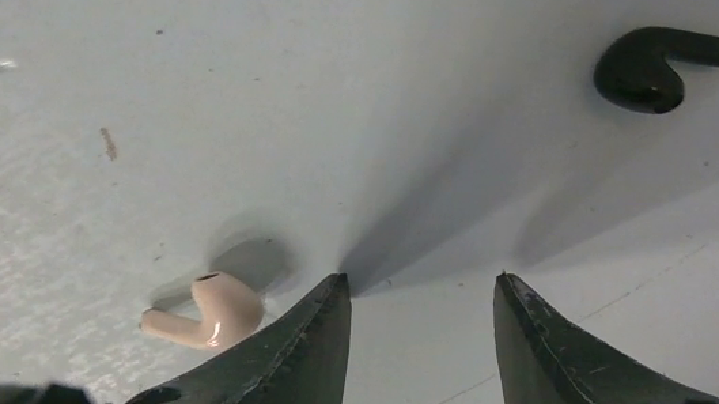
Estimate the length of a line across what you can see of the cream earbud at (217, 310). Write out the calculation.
Real size ≈ 2.3 cm
Edge pixels: (170, 339), (251, 290)
Size in the image = sqrt((251 - 170)^2 + (339 - 290)^2) = 95 px
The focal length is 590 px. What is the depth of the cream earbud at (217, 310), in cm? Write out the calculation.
Depth = focal length * real size / size in the image = 590 * 2.3 / 95 = 14.3 cm
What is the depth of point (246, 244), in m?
0.14
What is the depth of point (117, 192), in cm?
12.8
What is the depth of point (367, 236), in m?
0.14
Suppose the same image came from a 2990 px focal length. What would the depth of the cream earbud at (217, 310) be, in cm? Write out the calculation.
Depth = focal length * real size / size in the image = 2990 * 2.3 / 95 = 72.4 cm
